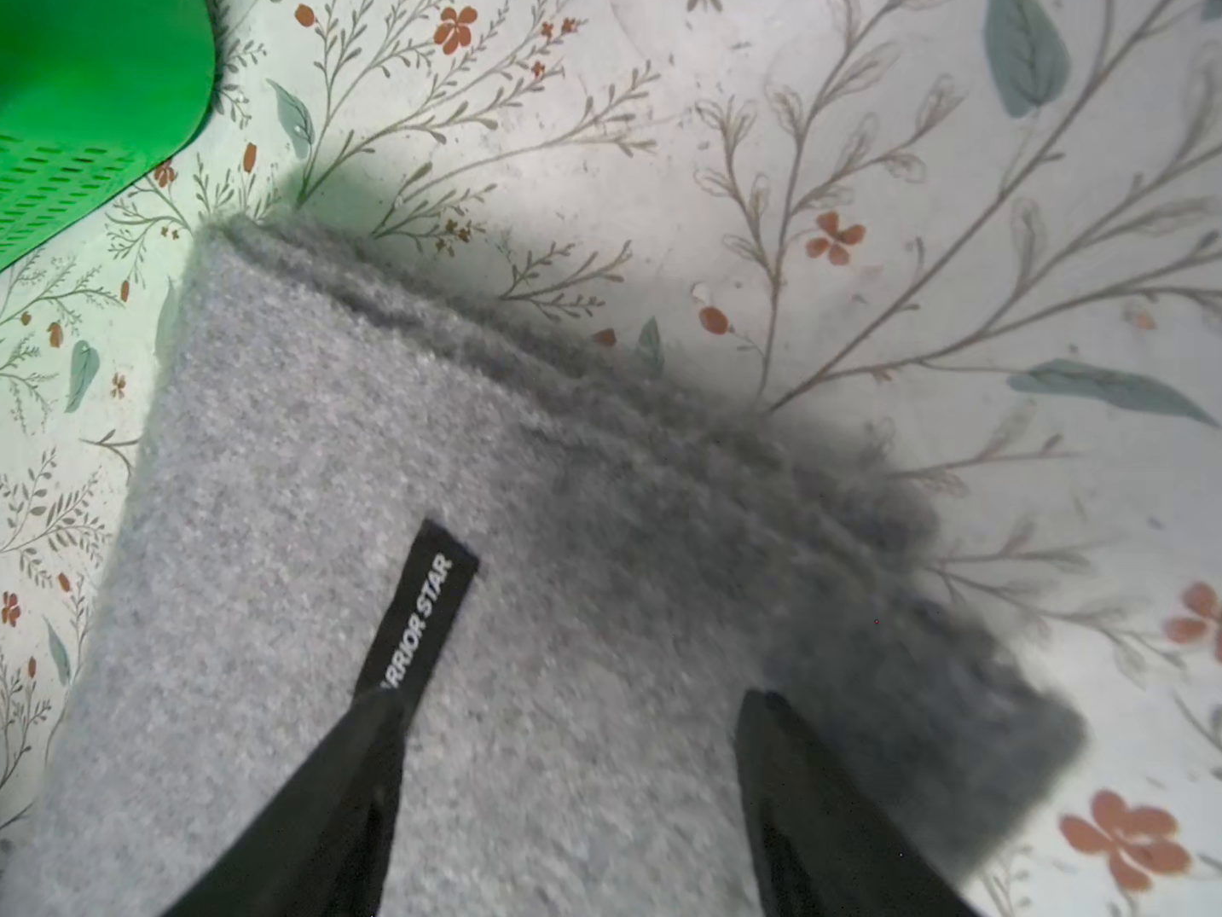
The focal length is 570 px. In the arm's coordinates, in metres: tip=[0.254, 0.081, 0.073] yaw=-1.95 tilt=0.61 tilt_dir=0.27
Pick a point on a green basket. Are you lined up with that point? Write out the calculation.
Green basket: at (3, 115)
Going straight down, the gripper lands at: (629, 663)
Error right in the image: about -0.181 m
Error up in the image: about 0.126 m
Image right, in the arm's axes = (cos(yaw), sin(yaw)) = (cos(-1.95), sin(-1.95)) = (-0.370, -0.929)
Image up, in the arm's axes = (-sin(yaw), cos(yaw)) = (0.929, -0.370)
Move = error right * image right + error up * image up = -0.181 * (-0.370, -0.929) + 0.126 * (0.929, -0.370) = (0.184, 0.122) m
New position = tip + move = (0.254, 0.081) + (0.184, 0.122) = (0.438, 0.203) m
Length of the move = sqrt(0.184^2 + 0.122^2) = 0.221 m
Lined up (within 0.02 m)? 0.221 >= 0.02, so no
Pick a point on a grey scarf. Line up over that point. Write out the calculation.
Grey scarf: at (313, 470)
Going straight down, the gripper lands at: (629, 663)
Error right in the image: about -0.084 m
Error up in the image: about 0.033 m
Image right, in the arm's axes = (cos(yaw), sin(yaw)) = (cos(-1.95), sin(-1.95)) = (-0.370, -0.929)
Image up, in the arm's axes = (-sin(yaw), cos(yaw)) = (0.929, -0.370)
Move = error right * image right + error up * image up = -0.084 * (-0.370, -0.929) + 0.033 * (0.929, -0.370) = (0.062, 0.066) m
New position = tip + move = (0.254, 0.081) + (0.062, 0.066) = (0.316, 0.147) m
Length of the move = sqrt(0.062^2 + 0.066^2) = 0.091 m
Lined up already (within 0.02 m)? 0.091 >= 0.02, so no
